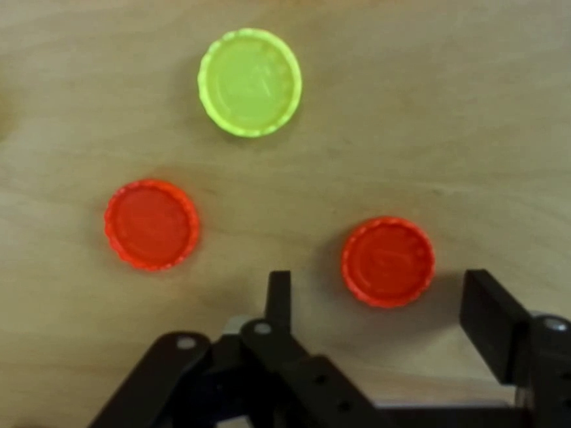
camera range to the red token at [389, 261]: 7 in
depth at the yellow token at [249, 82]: 6 in
